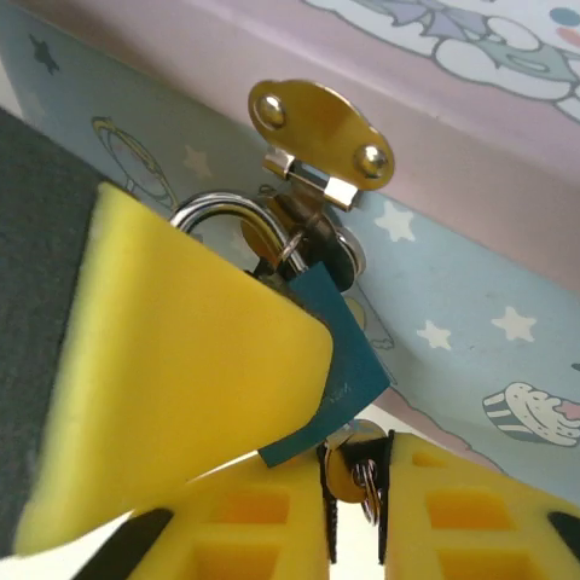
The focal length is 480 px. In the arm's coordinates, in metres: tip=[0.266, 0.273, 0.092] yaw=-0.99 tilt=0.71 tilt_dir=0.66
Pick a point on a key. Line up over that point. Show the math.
Key: at (354, 483)
Where the gripper would land: (358, 459)
Gap right in the image ≈ 0.000 m
Gap up in the image ≈ -0.004 m
Image right, in the arm's axes = (cos(yaw), sin(yaw)) = (cos(-0.99), sin(-0.99)) = (0.549, -0.836)
Image up, in the arm's axes = (-sin(yaw), cos(yaw)) = (0.836, 0.549)
Move = gap right × image right + gap up × image up = 0.000 × (0.549, -0.836) + (-0.004) × (0.836, 0.549) = (-0.003, -0.002) m
Target = tip + move = (0.266, 0.273) + (-0.003, -0.002) = (0.263, 0.271) m
Length of the move = √((-0.003)² + (-0.002)²) = 0.004 m
Already lined up (within 0.02 m)? 0.004 < 0.02, so yes
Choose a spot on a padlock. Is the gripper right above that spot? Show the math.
Padlock: at (342, 363)
Where the gripper would land: (358, 459)
Gap right in the image ≈ -0.002 m
Gap up in the image ≈ 0.018 m
Image right, in the arm's axes = (cos(yaw), sin(yaw)) = (cos(-0.99), sin(-0.99)) = (0.549, -0.836)
Image up, in the arm's axes = (-sin(yaw), cos(yaw)) = (0.836, 0.549)
Move = gap right × image right + gap up × image up = -0.002 × (0.549, -0.836) + 0.018 × (0.836, 0.549) = (0.014, 0.012) m
Target = tip + move = (0.266, 0.273) + (0.014, 0.012) = (0.280, 0.285) m
Length of the move = √(0.014² + 0.012²) = 0.018 m
Lined up (within 0.02 m)? 0.018 < 0.02, so yes
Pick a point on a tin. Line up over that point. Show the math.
Tin: at (511, 302)
Where the gripper would land: (358, 459)
Gap right in the image ≈ 0.026 m
Gap up in the image ≈ 0.027 m
Image right, in the arm's axes = (cos(yaw), sin(yaw)) = (cos(-0.99), sin(-0.99)) = (0.549, -0.836)
Image up, in the arm's axes = (-sin(yaw), cos(yaw)) = (0.836, 0.549)
Move = gap right × image right + gap up × image up = 0.026 × (0.549, -0.836) + 0.027 × (0.836, 0.549) = (0.037, -0.007) m
Target = tip + move = (0.266, 0.273) + (0.037, -0.007) = (0.303, 0.266) m
Length of the move = √(0.037² + (-0.007)²) = 0.038 m
Already lined up (within 0.02 m)? 0.038 ≥ 0.02, so no
